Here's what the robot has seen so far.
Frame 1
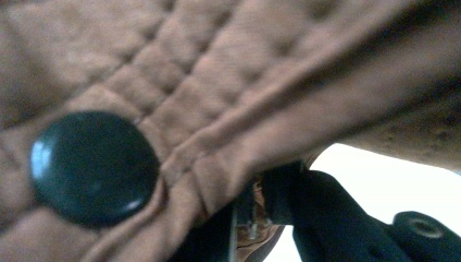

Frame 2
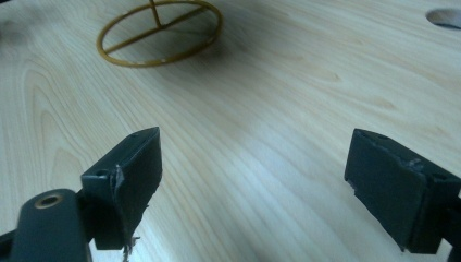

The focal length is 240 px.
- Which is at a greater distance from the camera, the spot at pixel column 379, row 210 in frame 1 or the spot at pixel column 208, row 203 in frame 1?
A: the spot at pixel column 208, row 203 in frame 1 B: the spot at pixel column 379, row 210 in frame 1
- B
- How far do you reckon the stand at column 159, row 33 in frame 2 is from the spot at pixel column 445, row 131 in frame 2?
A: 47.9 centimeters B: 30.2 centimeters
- B
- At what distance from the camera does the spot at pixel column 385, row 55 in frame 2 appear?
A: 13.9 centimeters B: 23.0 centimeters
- B
